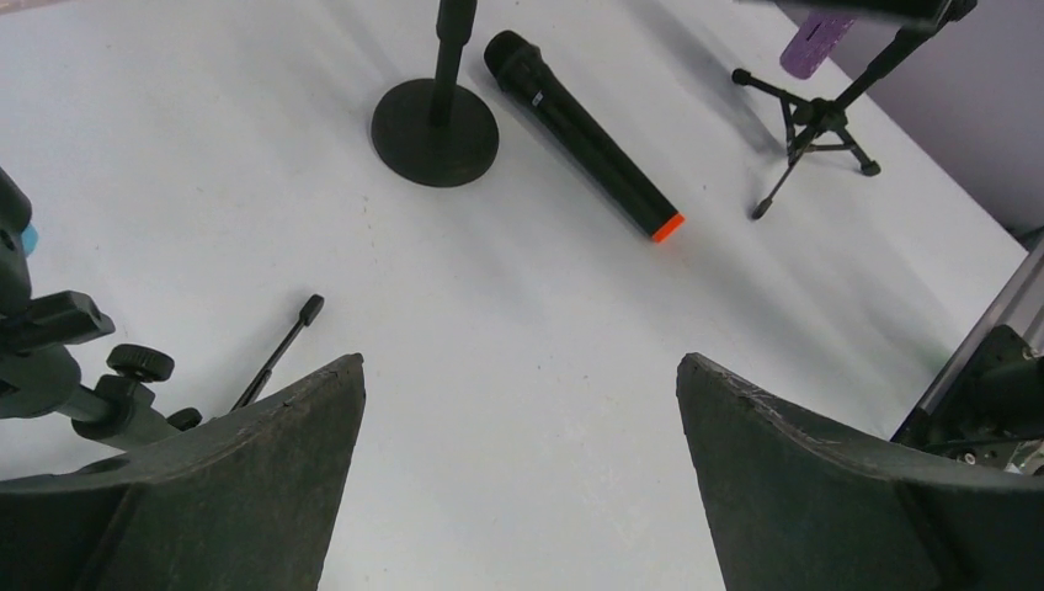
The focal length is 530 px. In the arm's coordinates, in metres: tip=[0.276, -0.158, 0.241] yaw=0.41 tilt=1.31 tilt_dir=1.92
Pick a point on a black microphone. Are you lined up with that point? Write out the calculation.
Black microphone: at (520, 70)
Spot straight below the gripper: (441, 468)
Gap right in the picture ~ 0.044 m
Gap up in the picture ~ 0.340 m
Picture right, in the arm's axes = (cos(yaw), sin(yaw)) = (cos(0.41), sin(0.41)) = (0.917, 0.399)
Picture up, in the arm's axes = (-sin(yaw), cos(yaw)) = (-0.399, 0.917)
Move = gap right * picture right + gap up * picture up = 0.044 * (0.917, 0.399) + 0.340 * (-0.399, 0.917) = (-0.095, 0.329) m
Target = tip + move = (0.276, -0.158) + (-0.095, 0.329) = (0.181, 0.171) m
Distance to move = sqrt((-0.095)**2 + 0.329**2) = 0.342 m
Lined up (within 0.02 m)? 0.342 >= 0.02, so no
